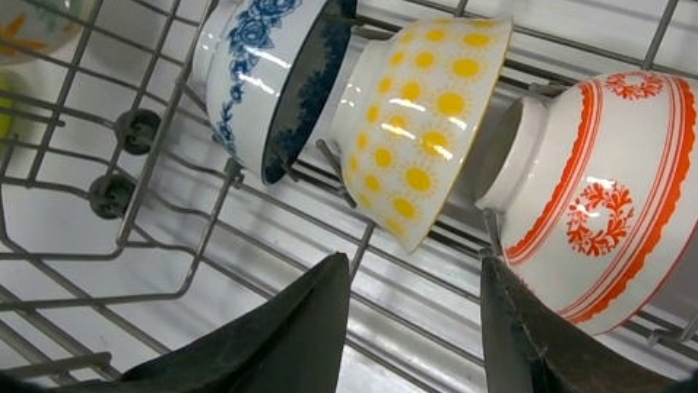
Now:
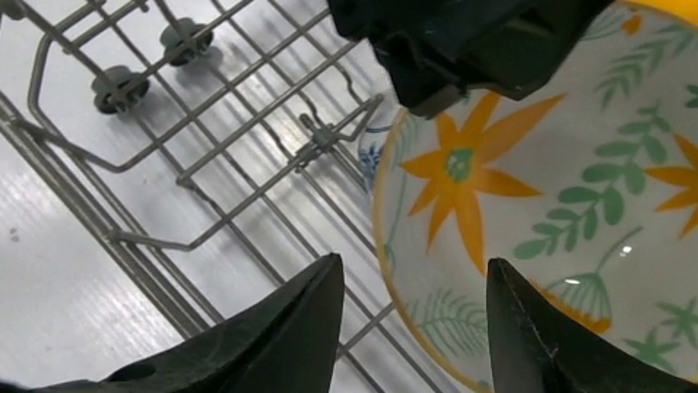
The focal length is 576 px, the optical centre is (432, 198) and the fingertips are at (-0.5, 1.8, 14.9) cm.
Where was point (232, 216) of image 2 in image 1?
[205, 253]
